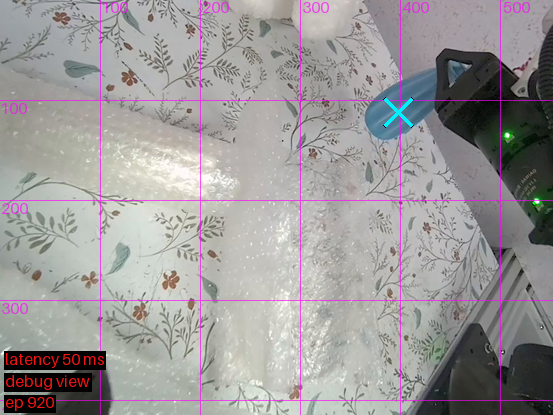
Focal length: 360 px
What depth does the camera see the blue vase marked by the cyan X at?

~16.2 in

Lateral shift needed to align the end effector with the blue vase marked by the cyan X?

right: 5.2 in

